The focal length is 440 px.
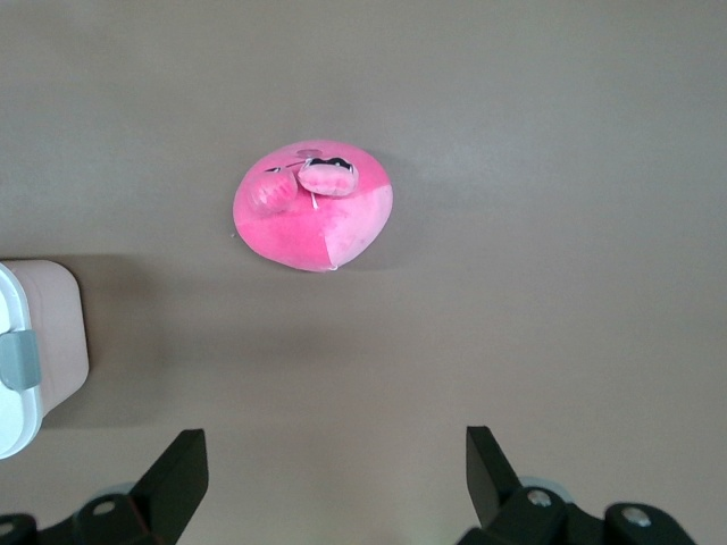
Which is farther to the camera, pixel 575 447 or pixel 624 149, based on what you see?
pixel 575 447

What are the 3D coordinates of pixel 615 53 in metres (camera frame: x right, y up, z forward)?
(0.319, 0.283, 0.558)

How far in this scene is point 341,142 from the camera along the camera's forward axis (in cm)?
58.2

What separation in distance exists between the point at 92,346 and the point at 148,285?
0.414ft

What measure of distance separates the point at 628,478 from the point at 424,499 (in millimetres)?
304

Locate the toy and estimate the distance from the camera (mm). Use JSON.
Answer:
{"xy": [316, 207], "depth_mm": 450}

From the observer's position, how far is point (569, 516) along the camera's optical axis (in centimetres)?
10.0

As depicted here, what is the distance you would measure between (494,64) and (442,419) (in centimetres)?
49.1

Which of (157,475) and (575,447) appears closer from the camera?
(157,475)

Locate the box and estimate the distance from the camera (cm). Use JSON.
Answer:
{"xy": [34, 341], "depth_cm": 49.3}

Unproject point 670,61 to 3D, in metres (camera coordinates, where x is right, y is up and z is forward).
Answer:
(0.390, 0.272, 0.558)

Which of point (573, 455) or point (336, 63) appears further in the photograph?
point (573, 455)

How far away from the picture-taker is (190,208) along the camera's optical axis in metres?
0.60

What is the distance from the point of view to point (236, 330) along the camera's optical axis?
622 millimetres

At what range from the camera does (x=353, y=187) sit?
0.44 metres

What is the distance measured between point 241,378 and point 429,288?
299 millimetres

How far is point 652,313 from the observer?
0.61 m

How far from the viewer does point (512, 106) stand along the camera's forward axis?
570 millimetres

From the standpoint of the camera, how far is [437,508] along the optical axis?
659 mm
